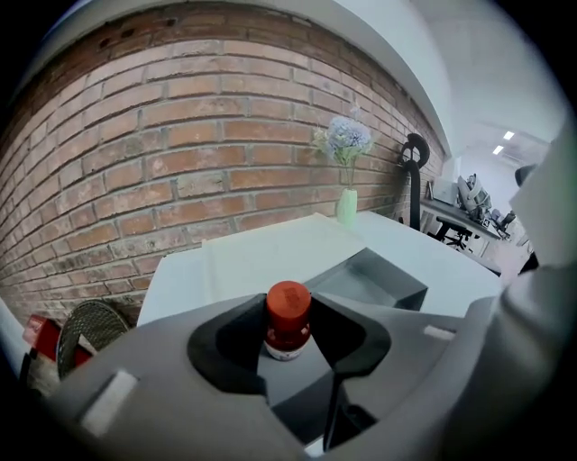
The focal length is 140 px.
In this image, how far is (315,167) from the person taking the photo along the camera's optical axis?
394mm

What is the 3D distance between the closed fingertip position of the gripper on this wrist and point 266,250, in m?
0.098

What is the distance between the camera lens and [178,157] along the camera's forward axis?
0.749 feet

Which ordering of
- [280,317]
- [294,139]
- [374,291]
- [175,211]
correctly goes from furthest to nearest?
[294,139], [175,211], [374,291], [280,317]

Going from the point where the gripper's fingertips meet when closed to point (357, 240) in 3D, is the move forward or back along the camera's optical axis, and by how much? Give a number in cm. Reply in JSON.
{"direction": "forward", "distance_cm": 11.3}

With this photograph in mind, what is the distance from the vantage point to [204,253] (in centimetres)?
18.2

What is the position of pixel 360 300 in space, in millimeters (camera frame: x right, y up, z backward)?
(112, -113, -186)

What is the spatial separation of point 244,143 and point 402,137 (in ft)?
2.830

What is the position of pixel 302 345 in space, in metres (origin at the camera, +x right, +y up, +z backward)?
(0.012, -0.101, -0.096)

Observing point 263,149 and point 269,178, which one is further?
point 269,178

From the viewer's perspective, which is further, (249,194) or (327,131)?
(249,194)

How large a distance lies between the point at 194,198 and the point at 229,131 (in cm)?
17.4

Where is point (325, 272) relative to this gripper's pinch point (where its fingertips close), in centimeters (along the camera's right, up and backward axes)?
(4.0, -0.4, -6.1)

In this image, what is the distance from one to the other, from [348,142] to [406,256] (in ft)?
1.039

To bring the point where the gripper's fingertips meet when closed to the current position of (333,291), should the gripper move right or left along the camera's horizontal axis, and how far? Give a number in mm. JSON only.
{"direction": "right", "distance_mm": 64}

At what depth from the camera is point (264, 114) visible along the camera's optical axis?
272 mm

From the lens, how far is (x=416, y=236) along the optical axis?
38.2 cm

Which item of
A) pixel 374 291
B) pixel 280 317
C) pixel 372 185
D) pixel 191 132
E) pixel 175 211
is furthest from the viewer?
pixel 372 185

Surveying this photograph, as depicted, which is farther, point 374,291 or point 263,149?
point 263,149

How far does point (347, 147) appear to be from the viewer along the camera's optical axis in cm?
25.4

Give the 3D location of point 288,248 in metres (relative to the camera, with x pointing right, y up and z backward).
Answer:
(-0.001, -0.030, -0.201)

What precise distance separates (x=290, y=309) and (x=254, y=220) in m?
0.314

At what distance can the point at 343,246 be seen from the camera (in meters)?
0.210

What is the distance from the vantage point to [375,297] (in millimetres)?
186

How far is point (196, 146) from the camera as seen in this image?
23.9 centimetres

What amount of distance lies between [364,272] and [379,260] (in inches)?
1.47

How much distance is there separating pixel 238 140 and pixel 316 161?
0.761ft
